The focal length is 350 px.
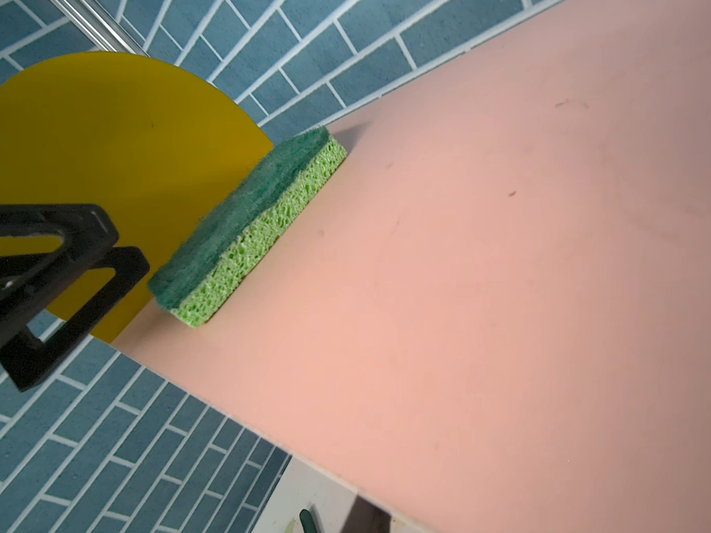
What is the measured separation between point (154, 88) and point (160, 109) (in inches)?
0.56

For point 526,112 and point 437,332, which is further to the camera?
point 526,112

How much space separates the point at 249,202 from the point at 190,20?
1.440 feet

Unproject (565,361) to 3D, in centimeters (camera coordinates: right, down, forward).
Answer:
(3.7, 1.6, 5.6)

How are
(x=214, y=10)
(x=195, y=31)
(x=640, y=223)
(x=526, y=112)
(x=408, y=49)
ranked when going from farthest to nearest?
(x=195, y=31)
(x=214, y=10)
(x=408, y=49)
(x=526, y=112)
(x=640, y=223)

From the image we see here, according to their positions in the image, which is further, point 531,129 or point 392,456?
point 531,129

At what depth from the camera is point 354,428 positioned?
77mm

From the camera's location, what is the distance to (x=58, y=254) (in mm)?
136

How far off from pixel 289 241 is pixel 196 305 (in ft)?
0.155

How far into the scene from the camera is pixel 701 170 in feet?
0.201

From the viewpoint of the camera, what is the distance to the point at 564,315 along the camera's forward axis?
0.061 m

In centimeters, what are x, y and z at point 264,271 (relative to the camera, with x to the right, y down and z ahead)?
(-4.0, 0.3, 17.1)

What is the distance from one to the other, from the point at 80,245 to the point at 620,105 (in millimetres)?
180

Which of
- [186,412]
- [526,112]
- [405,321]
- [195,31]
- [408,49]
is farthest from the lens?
[186,412]

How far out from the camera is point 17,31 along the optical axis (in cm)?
56.5

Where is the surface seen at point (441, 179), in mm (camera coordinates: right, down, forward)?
(32, -29, 123)

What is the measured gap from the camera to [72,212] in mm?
142

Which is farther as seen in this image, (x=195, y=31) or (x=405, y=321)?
(x=195, y=31)

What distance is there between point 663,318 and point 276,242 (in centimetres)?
16.2

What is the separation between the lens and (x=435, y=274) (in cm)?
9.2

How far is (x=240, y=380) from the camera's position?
120mm

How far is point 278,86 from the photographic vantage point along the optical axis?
0.508 metres

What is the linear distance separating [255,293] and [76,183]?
188 millimetres
